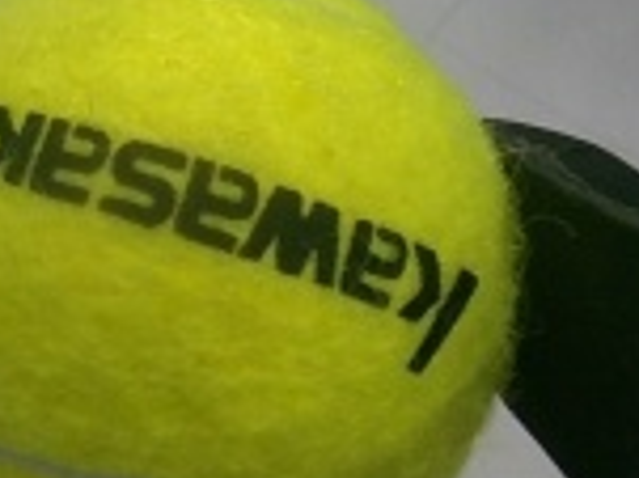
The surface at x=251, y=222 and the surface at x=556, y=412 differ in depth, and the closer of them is the surface at x=251, y=222.
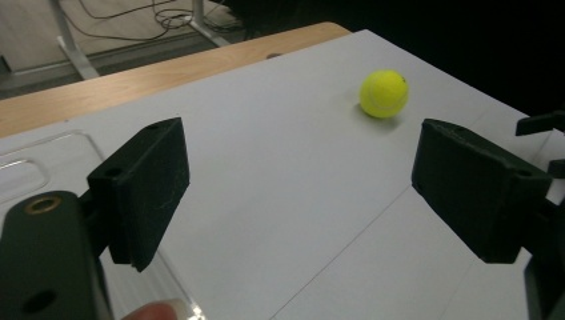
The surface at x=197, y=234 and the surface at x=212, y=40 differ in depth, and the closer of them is the surface at x=197, y=234.
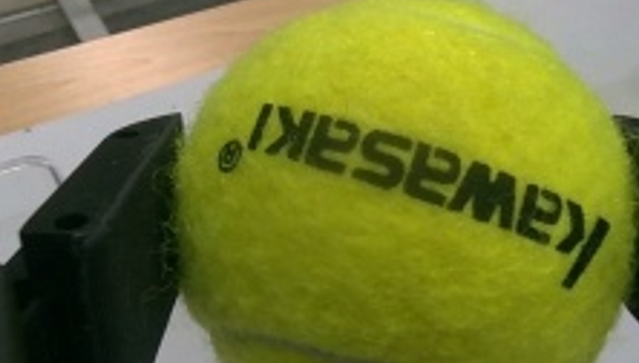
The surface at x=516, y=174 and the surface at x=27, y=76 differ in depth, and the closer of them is the surface at x=516, y=174.
